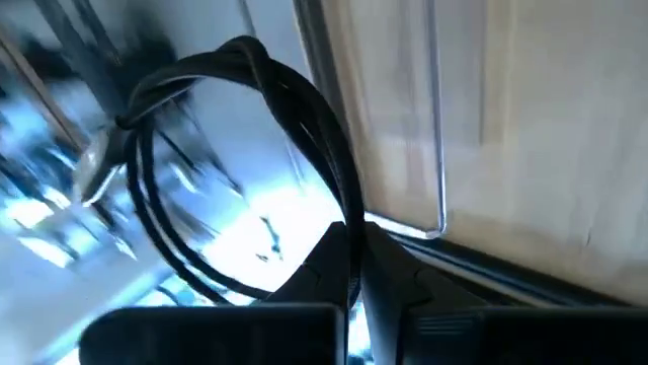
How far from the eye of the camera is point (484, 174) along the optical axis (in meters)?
0.312

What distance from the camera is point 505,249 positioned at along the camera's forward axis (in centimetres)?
34.5

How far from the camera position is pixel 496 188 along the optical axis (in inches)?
12.22

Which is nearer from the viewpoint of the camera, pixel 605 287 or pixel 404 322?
pixel 404 322

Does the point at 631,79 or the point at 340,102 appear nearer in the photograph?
the point at 631,79

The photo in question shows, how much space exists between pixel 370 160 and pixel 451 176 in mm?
101

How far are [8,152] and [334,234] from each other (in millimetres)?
3079

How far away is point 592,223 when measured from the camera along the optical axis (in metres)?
0.270

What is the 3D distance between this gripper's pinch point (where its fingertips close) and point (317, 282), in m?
0.045

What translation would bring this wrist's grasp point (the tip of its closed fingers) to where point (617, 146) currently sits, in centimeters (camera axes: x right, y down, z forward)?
(19.5, -4.7, 12.0)

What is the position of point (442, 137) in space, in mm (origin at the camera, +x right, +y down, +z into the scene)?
(113, -46, 317)

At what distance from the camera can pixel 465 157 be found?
314 millimetres

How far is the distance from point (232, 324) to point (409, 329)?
3.5 centimetres

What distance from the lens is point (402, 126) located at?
340mm

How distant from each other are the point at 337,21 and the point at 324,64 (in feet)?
0.152

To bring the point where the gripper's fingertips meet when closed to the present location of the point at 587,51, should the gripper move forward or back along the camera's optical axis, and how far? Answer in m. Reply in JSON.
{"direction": "forward", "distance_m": 0.101}

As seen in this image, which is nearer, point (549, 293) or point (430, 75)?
point (430, 75)

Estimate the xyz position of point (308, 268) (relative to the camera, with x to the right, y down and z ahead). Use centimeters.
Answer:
(-0.4, 1.8, 7.2)

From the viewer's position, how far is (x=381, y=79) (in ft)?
1.065

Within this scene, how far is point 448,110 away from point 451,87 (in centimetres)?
2.2

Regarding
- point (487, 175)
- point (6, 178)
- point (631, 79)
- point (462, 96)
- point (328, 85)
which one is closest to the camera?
point (631, 79)

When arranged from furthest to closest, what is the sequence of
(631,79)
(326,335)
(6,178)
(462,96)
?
(6,178)
(462,96)
(631,79)
(326,335)

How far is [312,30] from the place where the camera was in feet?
1.077

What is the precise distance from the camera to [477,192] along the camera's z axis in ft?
1.074

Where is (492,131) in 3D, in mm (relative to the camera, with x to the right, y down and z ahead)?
(143, -47, 282)

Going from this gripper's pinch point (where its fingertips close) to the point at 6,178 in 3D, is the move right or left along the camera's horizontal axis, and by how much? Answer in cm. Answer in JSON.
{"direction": "left", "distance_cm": 221.8}

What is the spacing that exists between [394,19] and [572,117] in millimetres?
158
